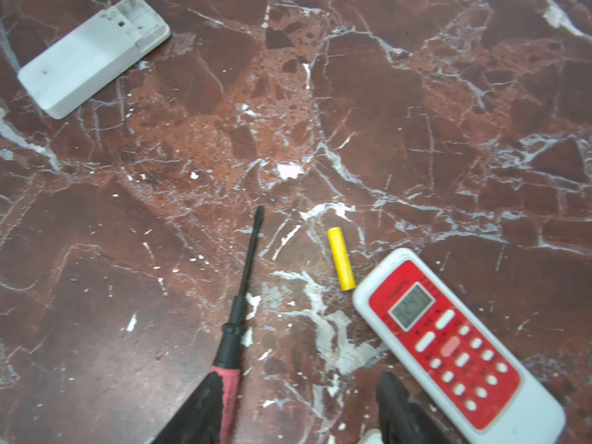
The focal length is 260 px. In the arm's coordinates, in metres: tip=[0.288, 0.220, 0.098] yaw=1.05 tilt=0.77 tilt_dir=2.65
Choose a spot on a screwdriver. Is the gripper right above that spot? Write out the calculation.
Screwdriver: pixel (232, 334)
Going straight down, the gripper lands at: (298, 355)
Error right in the picture ~ -0.043 m
Error up in the picture ~ 0.013 m
Picture right, in the arm's axes = (cos(yaw), sin(yaw)) = (cos(1.05), sin(1.05)) = (0.498, 0.867)
Picture up, in the arm's axes = (-sin(yaw), cos(yaw)) = (-0.867, 0.498)
Move = error right * picture right + error up * picture up = -0.043 * (0.498, 0.867) + 0.013 * (-0.867, 0.498) = (-0.033, -0.031) m
Target = tip + move = (0.288, 0.220) + (-0.033, -0.031) = (0.255, 0.189) m
Distance to move = sqrt((-0.033)**2 + (-0.031)**2) = 0.045 m
Lined up (within 0.02 m)? 0.045 >= 0.02, so no
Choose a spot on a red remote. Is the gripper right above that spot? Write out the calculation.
Red remote: pixel (458, 353)
Going straight down, the gripper lands at: (298, 355)
Error right in the picture ~ 0.100 m
Error up in the picture ~ 0.002 m
Picture right, in the arm's axes = (cos(yaw), sin(yaw)) = (cos(1.05), sin(1.05)) = (0.498, 0.867)
Picture up, in the arm's axes = (-sin(yaw), cos(yaw)) = (-0.867, 0.498)
Move = error right * picture right + error up * picture up = 0.100 * (0.498, 0.867) + 0.002 * (-0.867, 0.498) = (0.048, 0.088) m
Target = tip + move = (0.288, 0.220) + (0.048, 0.088) = (0.336, 0.308) m
Distance to move = sqrt(0.048**2 + 0.088**2) = 0.100 m
Lined up (within 0.02 m)? 0.100 >= 0.02, so no
